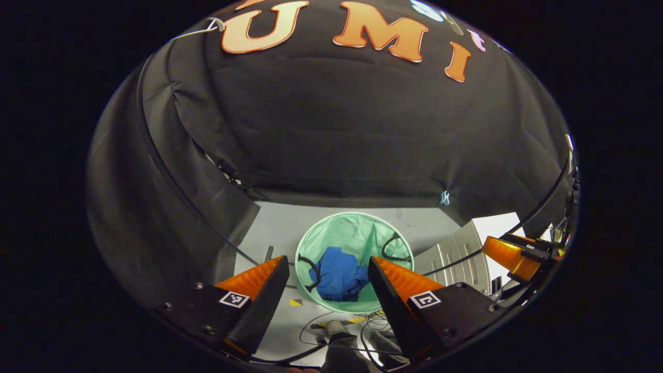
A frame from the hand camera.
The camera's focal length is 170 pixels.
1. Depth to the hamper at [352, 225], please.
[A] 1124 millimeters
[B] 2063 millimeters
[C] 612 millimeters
C
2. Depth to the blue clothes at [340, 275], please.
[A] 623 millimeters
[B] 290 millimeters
A
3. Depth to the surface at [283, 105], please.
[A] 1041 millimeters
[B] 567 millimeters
B
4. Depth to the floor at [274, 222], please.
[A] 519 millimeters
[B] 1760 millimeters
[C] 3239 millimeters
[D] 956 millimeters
D
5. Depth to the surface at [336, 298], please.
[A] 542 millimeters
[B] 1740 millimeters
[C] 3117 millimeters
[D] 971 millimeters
A
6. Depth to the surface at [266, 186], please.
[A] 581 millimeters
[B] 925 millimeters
B
